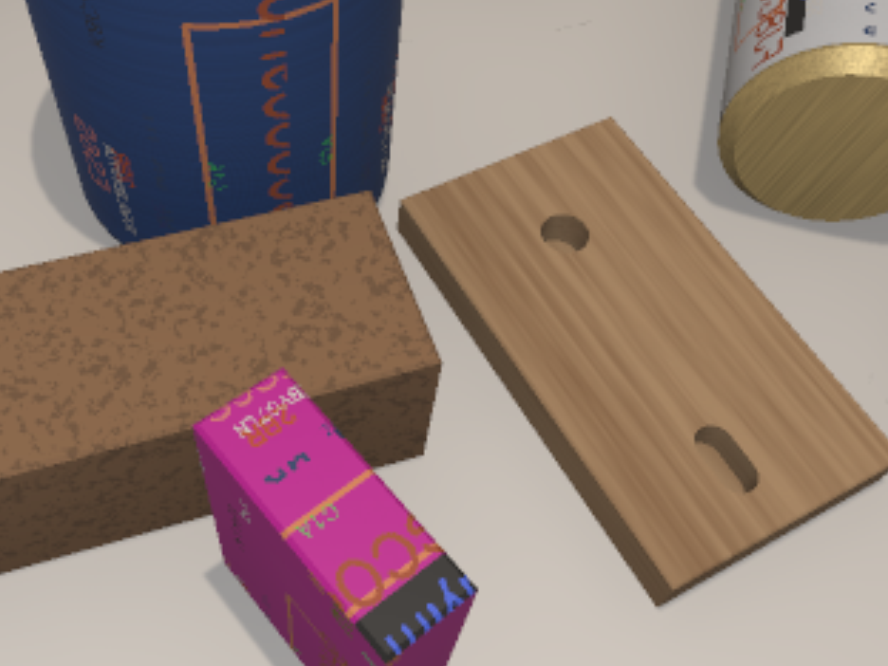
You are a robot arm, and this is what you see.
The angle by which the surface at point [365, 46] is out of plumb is 0°.
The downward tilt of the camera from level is 57°.
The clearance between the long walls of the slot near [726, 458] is 0.3 in.
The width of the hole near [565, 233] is 0.4 in.
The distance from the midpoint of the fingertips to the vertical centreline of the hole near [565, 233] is 5.3 in.
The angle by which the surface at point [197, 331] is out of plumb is 90°.
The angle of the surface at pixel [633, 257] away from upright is 90°.
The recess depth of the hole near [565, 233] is 0.4 in.
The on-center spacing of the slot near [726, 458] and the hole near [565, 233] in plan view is 2.5 in.
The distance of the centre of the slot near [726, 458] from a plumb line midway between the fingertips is 4.2 in.
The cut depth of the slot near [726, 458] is 0.3 in.
